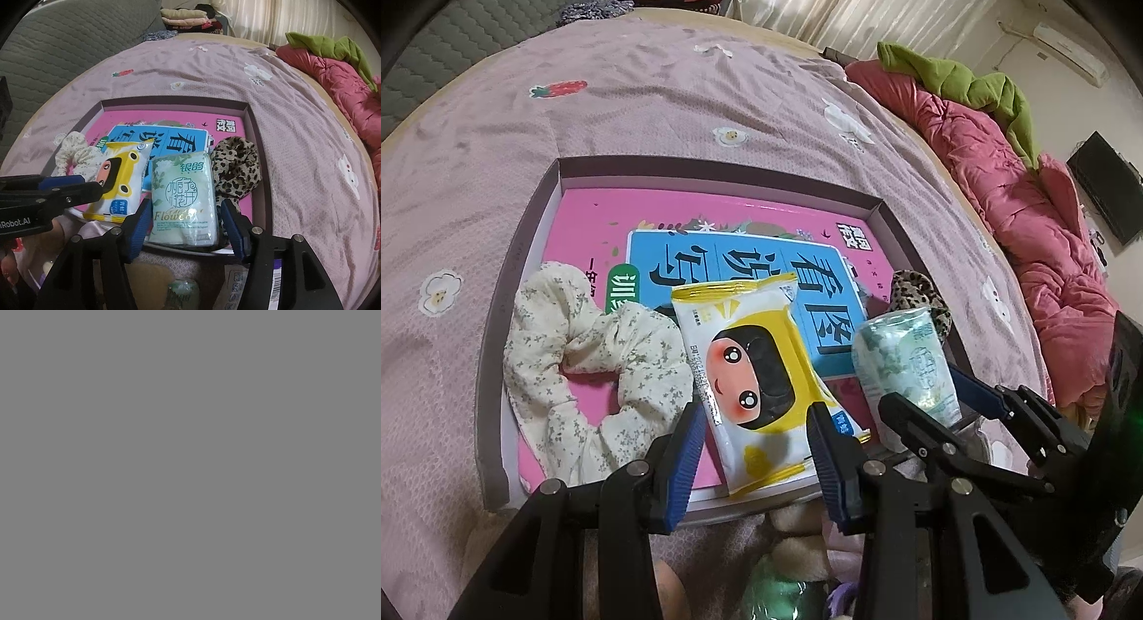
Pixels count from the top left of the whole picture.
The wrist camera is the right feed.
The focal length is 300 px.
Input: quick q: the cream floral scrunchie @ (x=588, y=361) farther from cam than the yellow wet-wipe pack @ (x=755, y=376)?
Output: No
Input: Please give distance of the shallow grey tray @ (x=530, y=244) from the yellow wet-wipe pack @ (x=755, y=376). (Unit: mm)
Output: 154 millimeters
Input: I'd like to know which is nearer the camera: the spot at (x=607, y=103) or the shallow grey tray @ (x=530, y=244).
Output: The shallow grey tray @ (x=530, y=244)
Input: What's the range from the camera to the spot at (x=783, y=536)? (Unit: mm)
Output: 115 millimeters
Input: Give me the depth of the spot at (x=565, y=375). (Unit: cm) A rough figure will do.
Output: 12 centimeters
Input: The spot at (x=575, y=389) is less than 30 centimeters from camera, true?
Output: Yes
